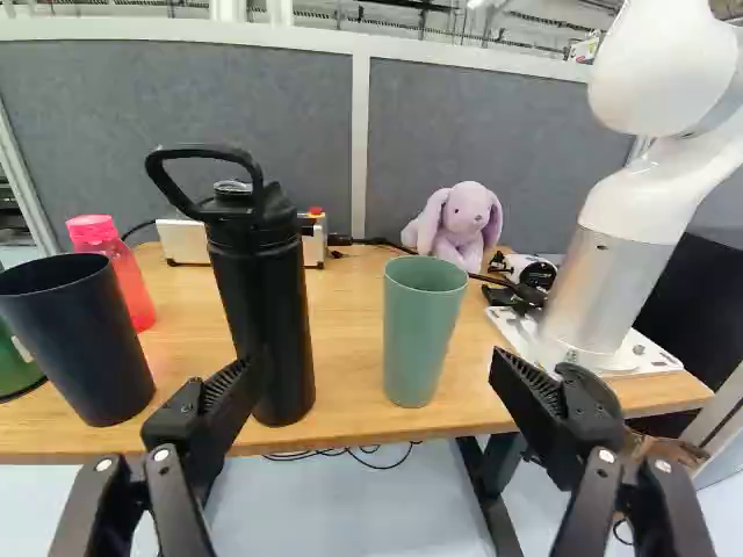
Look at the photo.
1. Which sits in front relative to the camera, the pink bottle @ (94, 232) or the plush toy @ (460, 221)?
The pink bottle
